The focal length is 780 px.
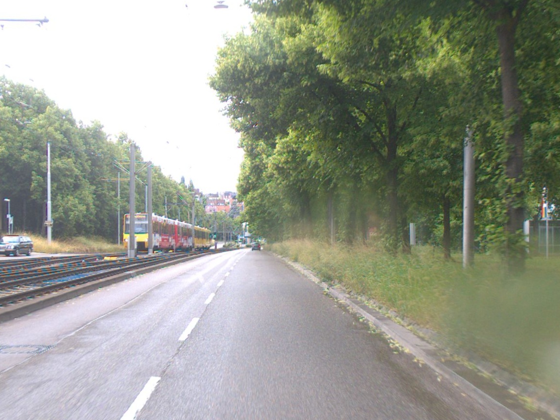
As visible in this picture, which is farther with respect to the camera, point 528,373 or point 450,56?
point 450,56

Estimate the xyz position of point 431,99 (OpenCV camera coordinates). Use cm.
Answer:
(394, -272, 2038)

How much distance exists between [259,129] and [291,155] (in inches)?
650

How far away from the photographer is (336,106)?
21.2m

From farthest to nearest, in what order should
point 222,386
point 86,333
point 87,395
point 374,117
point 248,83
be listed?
1. point 374,117
2. point 248,83
3. point 86,333
4. point 222,386
5. point 87,395

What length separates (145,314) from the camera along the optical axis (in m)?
14.8

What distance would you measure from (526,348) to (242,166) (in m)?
55.9

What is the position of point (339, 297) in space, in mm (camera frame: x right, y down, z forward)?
(1506, 2104, 19713)

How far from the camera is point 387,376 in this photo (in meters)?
8.63

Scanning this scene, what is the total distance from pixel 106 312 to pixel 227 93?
7311 millimetres

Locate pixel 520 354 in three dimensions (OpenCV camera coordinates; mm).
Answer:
(2241, 1286, 7277)

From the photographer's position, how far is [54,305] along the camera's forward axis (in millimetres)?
15902

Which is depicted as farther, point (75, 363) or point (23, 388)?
point (75, 363)

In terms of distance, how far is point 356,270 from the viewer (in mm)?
18948

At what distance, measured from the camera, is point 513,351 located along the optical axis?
7380 mm

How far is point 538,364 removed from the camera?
728 centimetres

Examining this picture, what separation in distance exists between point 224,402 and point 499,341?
2652mm

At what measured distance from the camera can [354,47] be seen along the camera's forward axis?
15.1 m

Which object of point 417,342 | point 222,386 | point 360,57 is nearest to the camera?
point 222,386

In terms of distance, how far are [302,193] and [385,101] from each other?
30.8 meters

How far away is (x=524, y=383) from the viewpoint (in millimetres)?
7306

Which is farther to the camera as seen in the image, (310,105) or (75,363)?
(310,105)

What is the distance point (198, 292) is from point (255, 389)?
12.6 meters
